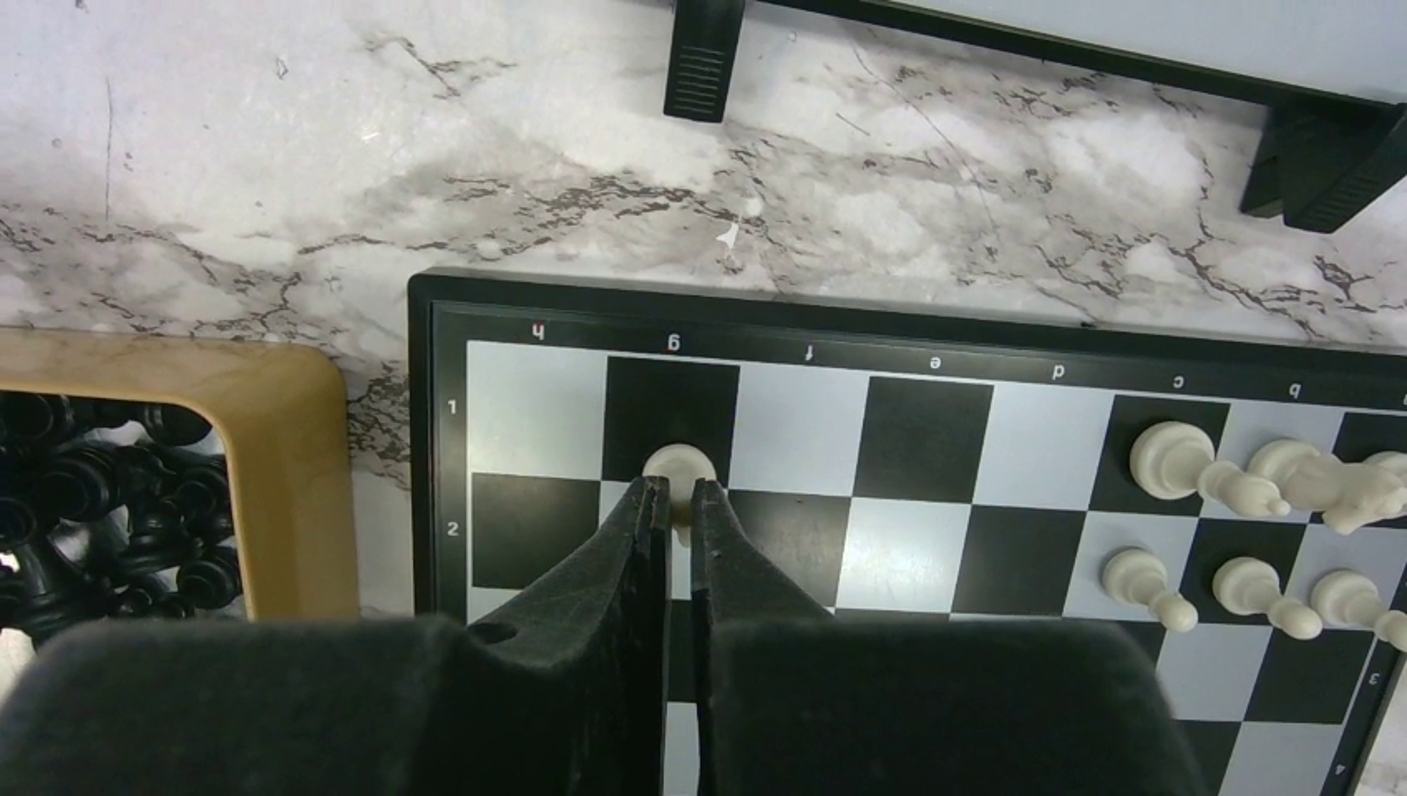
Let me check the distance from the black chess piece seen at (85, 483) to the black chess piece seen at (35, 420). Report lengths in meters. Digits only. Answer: 0.018
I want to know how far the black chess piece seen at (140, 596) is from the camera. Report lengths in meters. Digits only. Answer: 0.191
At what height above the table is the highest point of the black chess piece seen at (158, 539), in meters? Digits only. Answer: 0.021
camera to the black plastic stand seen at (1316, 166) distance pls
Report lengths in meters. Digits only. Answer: 0.164
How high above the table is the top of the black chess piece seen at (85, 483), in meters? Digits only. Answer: 0.016
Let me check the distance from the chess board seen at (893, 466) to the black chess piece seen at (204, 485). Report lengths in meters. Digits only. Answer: 0.173
